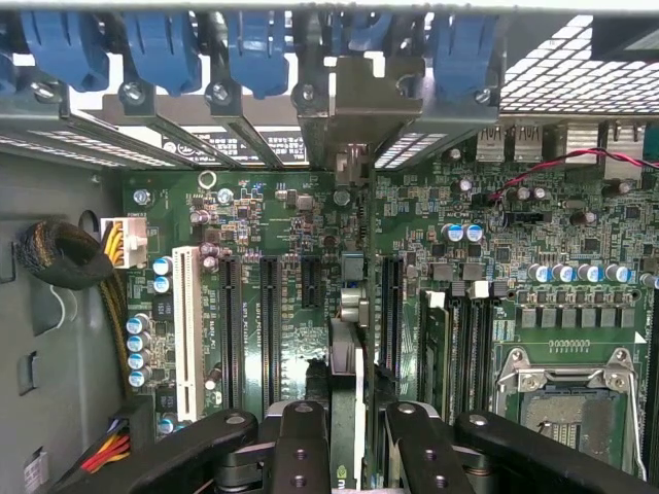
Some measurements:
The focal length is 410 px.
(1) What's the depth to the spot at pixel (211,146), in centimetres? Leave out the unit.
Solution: 14.3
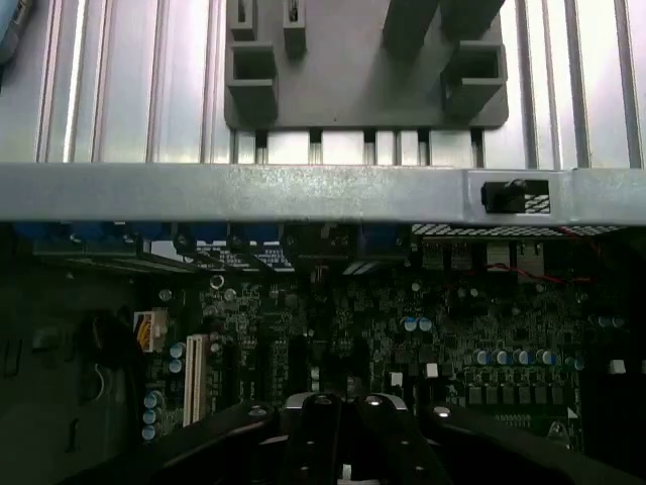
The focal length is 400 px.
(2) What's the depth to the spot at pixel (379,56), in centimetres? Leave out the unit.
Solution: 29.6
